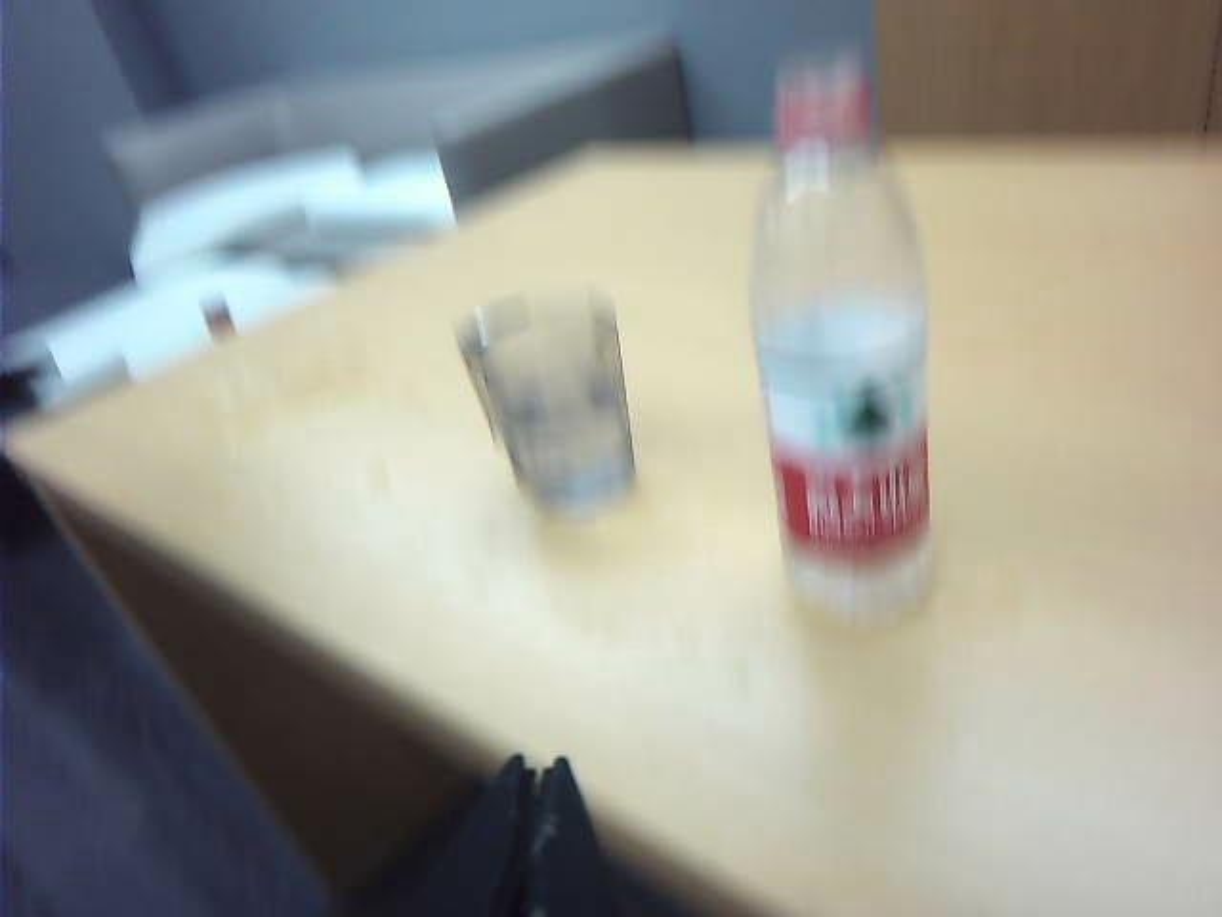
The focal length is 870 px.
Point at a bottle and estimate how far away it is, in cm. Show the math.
Position in the image: (837, 281)
Opposite edges: (755, 338), (925, 334)
Size in the image = sqrt((925 - 755)**2 + (338 - 334)**2) = 170 px
Physical size ~ 6.1 cm
Depth = focal length * physical size / size in the image = 870 * 6.1 / 170 = 31.2 cm
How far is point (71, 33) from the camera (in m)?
3.133
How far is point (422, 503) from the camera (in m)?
0.531
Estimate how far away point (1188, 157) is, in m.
0.754
